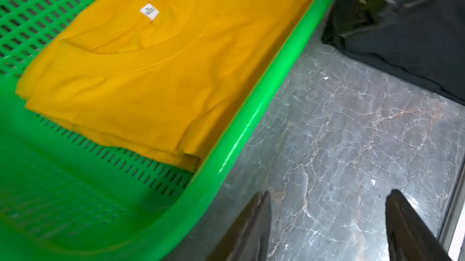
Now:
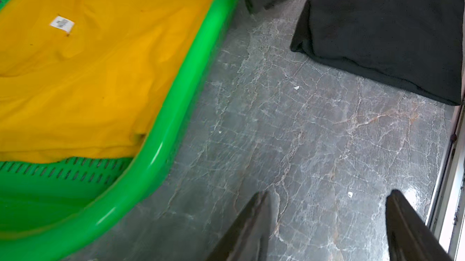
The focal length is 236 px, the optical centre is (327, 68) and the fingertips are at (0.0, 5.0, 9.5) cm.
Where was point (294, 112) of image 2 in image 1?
[322, 100]
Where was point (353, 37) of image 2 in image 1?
[384, 35]
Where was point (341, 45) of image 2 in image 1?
[372, 41]
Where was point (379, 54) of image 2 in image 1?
[407, 53]
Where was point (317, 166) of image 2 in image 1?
[343, 153]
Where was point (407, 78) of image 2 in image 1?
[431, 78]
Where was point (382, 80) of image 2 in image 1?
[407, 78]
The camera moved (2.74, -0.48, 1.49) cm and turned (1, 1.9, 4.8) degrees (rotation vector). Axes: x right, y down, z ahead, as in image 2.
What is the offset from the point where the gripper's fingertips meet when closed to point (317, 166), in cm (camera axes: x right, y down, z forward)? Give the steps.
Same point in image 1: (343, 153)
Lens distortion: small
Corrected for the turn = (343, 153) rotated by (-1, -1.9, -4.8) degrees = (342, 156)
Disparity in x = 342 - 317 = 25 px
Pixels from centre = 342 - 327 = 15 px
Depth = (focal length * move right - pixels from centre * move ahead) / disparity = (236 * 2.74 - 15 * 1.49) / 25 = (646.64 - 22.35) / 25 = 624.29 / 25 = 25.0 cm
Right of the camera: about -1.1 cm
Down from the camera: about 9.8 cm
Offset = (right, down, depth) - fingertips = (-1.1, 9.8, 25.0) - (0.0, 5.0, 9.5) = (-1.1, 4.8, 15.5) cm
Between the fingers? no
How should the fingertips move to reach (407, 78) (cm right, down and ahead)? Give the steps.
Same point in image 1: (431, 78)
Lens distortion: small, but non-square pixels can throw off triangulation
Depth: about 30.8 cm
Right of the camera = (x - centre x) * depth / focal length = (407 - 327) * 30.8 / 236 = 10.4 cm
Down from the camera = (y - centre y) * depth / focal length = (78 - 68) * 30.8 / 236 = 1.3 cm
Offset = (right, down, depth) - fingertips = (10.4, 1.3, 30.8) - (0.0, 5.0, 9.5) = (10.4, -3.7, 21.3) cm
Between the fingers? no
